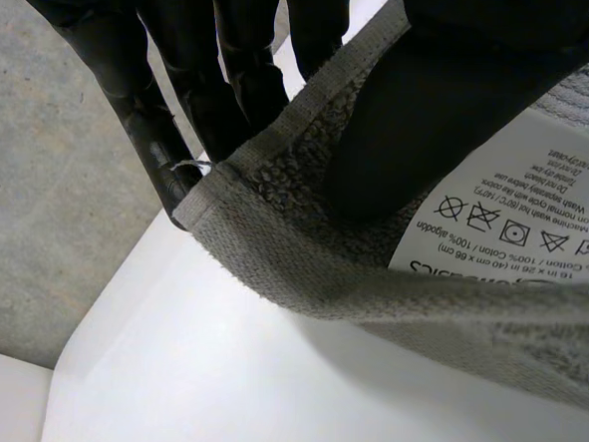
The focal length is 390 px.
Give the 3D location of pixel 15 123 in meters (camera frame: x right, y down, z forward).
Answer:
(-0.313, -0.110, 0.440)

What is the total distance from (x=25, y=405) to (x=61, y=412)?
0.06 metres

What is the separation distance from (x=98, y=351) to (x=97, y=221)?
168 mm

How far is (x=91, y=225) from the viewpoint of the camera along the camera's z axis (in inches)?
19.77

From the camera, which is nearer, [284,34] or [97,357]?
[97,357]

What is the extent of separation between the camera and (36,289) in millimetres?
495

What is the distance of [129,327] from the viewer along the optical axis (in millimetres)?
400

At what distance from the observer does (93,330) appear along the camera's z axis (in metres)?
0.47

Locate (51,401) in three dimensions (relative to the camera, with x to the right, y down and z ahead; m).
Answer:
(-0.272, 0.202, 0.440)

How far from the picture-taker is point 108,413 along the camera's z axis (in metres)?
0.33

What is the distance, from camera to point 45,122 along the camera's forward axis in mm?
452

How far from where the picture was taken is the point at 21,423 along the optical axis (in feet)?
1.34

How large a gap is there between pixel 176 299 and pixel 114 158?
23.4 cm

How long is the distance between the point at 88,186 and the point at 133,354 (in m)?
0.24

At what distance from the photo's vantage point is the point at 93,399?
369 millimetres

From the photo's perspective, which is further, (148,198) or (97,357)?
(148,198)
